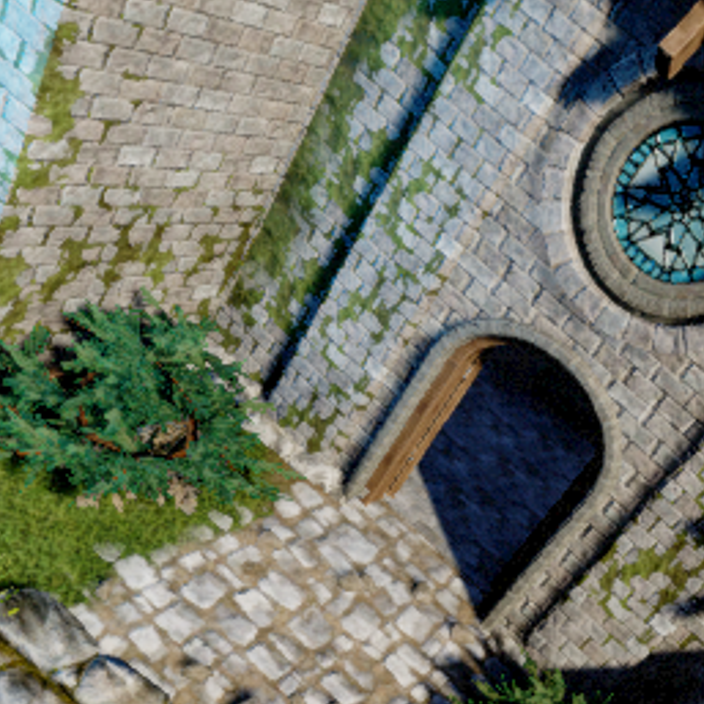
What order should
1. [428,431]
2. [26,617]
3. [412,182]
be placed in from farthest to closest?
[428,431] > [412,182] > [26,617]

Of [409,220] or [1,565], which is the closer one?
[1,565]

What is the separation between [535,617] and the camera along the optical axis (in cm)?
865

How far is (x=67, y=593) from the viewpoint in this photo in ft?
24.9

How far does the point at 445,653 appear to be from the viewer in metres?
8.40

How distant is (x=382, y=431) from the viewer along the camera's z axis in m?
9.24

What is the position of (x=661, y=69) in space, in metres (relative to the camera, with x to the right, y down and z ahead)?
(2.40, -2.11, 6.90)

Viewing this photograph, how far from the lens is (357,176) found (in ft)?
30.3

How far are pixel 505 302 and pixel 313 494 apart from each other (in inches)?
116

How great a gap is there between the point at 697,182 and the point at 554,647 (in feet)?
15.3

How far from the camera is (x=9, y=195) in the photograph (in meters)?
7.47

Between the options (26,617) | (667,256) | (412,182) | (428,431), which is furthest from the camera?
(428,431)

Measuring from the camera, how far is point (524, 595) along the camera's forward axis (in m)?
8.69

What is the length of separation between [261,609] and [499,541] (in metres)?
3.48

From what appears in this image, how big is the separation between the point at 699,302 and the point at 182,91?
181 inches

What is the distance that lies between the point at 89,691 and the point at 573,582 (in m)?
4.48

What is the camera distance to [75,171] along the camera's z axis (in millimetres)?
7747

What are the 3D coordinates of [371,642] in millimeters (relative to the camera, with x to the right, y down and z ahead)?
(187, 2815, 8227)

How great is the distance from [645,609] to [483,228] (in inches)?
154

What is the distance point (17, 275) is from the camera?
800cm

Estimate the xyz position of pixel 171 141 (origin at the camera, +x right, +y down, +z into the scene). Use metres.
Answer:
(-1.40, -1.65, 8.29)

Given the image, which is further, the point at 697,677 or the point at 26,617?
the point at 697,677
